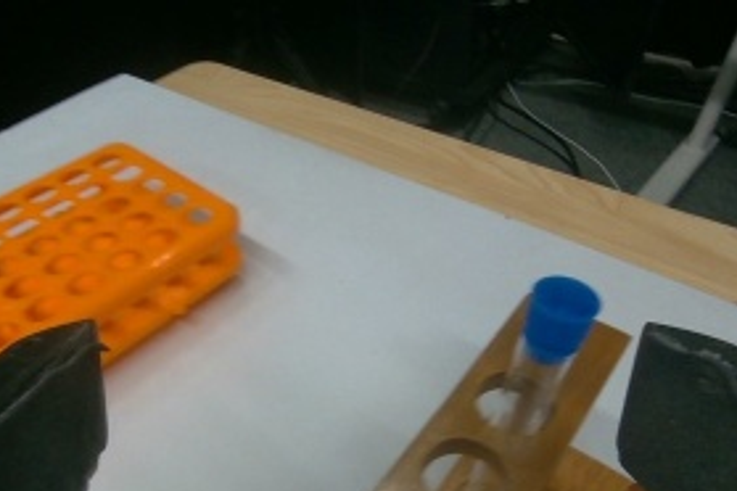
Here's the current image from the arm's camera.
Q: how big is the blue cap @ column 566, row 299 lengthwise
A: Approximately 2.2 cm
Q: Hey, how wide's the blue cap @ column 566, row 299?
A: Approximately 1.5 cm
